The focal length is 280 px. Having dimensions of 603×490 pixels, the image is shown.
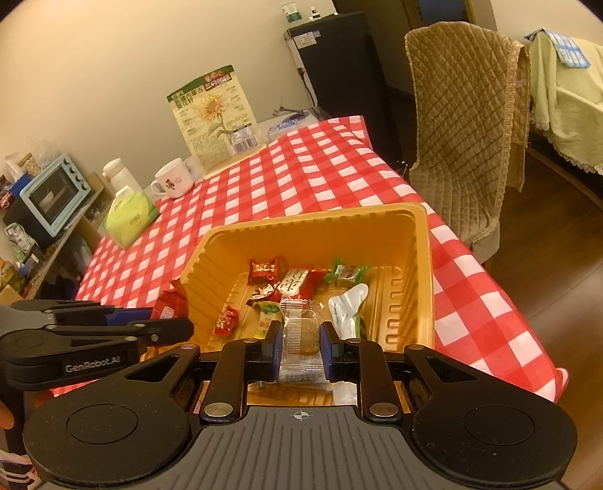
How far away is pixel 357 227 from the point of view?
28.7 centimetres

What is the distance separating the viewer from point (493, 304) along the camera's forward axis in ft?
0.736

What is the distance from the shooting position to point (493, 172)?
60.4cm

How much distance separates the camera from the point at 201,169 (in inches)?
27.10

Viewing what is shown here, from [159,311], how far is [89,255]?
1373 mm

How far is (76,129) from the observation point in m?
1.020

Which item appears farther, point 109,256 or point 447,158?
point 447,158

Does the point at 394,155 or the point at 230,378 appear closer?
the point at 230,378

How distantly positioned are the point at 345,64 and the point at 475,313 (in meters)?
1.011

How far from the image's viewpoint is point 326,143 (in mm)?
586

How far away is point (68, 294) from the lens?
1030 mm

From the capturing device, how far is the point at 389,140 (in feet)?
3.484

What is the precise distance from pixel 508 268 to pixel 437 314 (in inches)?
42.07

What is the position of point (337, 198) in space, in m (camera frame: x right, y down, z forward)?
(0.056, -0.096, 0.424)

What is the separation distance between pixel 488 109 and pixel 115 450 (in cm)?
80.0

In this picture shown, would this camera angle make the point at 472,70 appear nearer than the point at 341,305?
No

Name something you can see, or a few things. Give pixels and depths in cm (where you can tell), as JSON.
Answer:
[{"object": "orange tray", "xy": [424, 264], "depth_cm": 21.0}, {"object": "clear-wrapped snack", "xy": [301, 328]}, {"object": "red packet", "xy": [171, 305], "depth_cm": 20.0}]

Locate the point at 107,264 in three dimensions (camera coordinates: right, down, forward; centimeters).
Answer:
(-50.2, 0.8, 60.6)
